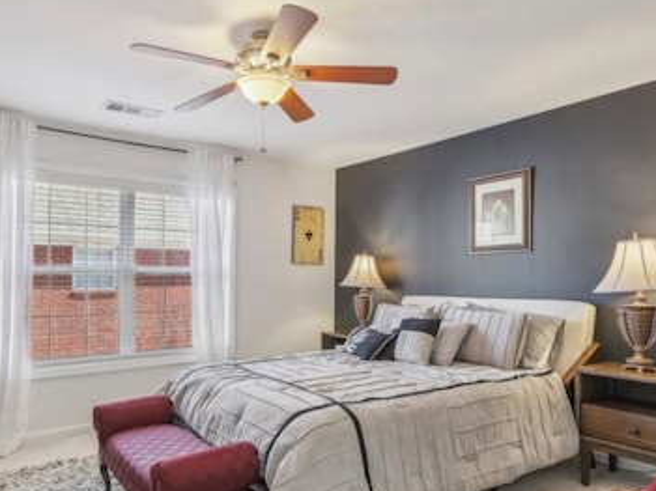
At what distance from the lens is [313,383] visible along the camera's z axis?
2.70m

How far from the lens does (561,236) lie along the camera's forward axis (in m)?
3.71

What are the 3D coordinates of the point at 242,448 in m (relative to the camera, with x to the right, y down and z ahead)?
(-0.37, 0.87, 2.04)

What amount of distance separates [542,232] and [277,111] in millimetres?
2104

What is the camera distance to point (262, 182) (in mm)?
4884

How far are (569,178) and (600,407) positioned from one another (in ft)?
5.14

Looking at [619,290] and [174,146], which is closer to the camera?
[619,290]

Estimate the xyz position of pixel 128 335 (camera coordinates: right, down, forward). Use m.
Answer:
(-1.70, 0.77, 4.04)

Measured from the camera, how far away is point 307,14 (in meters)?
1.88

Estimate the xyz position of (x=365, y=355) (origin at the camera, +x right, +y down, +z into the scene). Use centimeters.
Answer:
(25, 80, 358)

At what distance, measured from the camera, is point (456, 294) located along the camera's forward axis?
4.31 m

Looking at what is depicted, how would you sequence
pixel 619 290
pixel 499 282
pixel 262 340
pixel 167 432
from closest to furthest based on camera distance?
pixel 167 432 < pixel 619 290 < pixel 499 282 < pixel 262 340

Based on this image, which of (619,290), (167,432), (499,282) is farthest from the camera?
(499,282)

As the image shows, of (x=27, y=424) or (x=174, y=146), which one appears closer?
(x=27, y=424)

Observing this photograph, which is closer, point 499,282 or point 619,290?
point 619,290

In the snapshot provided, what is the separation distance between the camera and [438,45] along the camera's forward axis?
2.70 metres

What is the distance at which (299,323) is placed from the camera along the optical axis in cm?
512

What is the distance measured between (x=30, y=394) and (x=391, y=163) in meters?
3.68

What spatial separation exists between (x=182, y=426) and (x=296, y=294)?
2.53m

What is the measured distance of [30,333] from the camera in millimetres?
3474

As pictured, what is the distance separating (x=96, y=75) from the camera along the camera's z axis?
2921 mm

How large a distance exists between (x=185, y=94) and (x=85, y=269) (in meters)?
1.67

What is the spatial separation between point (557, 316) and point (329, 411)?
6.61 ft
